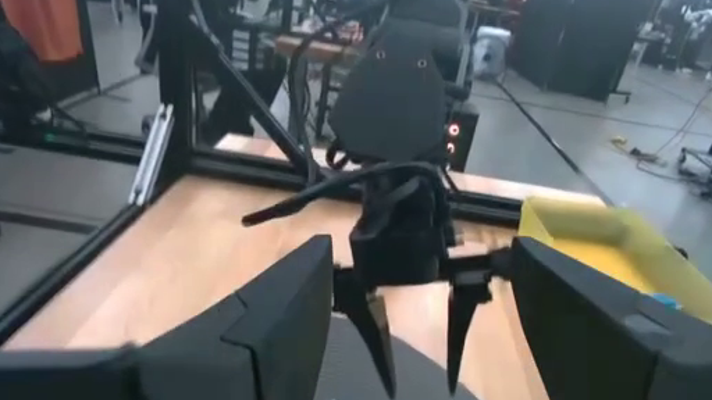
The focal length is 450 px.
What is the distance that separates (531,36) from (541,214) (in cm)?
477.4

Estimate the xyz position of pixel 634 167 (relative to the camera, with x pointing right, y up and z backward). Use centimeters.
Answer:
(230.3, 26.8, -354.9)

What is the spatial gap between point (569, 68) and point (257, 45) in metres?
3.95

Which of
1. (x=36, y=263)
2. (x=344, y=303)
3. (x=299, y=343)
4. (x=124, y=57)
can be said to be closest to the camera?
(x=299, y=343)

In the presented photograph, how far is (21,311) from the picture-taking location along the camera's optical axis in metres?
0.43

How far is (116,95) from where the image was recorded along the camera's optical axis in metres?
3.35

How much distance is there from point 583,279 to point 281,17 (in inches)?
88.75

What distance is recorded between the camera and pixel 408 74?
245 millimetres

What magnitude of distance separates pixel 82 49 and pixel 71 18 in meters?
0.21

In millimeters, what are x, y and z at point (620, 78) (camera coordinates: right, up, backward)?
(2843, 1303, -4589)

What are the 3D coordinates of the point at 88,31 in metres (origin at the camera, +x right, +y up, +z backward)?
(-1.816, 1.152, -3.131)

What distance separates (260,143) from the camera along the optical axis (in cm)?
84.3

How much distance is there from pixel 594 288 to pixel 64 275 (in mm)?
541

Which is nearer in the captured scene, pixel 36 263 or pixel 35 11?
pixel 36 263

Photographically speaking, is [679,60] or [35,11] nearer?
[35,11]

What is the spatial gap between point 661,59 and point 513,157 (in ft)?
7.90

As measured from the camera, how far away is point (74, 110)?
298.9 cm

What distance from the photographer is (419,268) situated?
0.27 meters

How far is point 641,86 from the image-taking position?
4.48m

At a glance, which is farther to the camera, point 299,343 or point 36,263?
point 36,263

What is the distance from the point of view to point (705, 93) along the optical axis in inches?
163.46

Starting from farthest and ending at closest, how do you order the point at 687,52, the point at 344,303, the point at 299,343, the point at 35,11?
the point at 687,52, the point at 35,11, the point at 344,303, the point at 299,343

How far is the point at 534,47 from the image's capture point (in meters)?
4.79
